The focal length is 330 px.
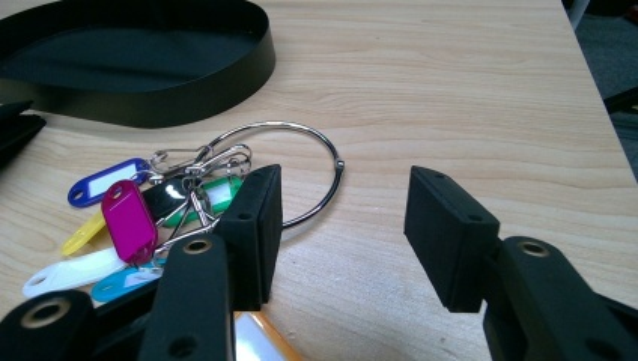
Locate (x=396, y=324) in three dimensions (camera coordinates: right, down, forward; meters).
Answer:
(0.031, 0.057, 0.129)

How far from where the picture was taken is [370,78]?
24.8 centimetres

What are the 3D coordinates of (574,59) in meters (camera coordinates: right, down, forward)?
(0.191, -0.090, 0.243)

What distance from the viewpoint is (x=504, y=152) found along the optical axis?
18.6 centimetres

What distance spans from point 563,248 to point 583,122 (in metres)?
0.10

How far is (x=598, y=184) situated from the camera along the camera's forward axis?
16.6 centimetres

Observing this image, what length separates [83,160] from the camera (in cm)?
21.3

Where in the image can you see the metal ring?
(301,151)

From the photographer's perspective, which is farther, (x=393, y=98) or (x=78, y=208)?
(x=393, y=98)

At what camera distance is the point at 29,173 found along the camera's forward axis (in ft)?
0.69

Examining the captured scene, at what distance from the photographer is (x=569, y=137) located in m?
0.19

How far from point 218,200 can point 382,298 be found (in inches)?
3.81

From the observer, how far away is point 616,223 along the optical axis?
0.494ft

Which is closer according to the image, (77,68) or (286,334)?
(286,334)

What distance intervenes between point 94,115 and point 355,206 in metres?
0.20

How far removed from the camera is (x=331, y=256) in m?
0.15

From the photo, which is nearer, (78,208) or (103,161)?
(78,208)

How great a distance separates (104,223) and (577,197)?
23.8cm
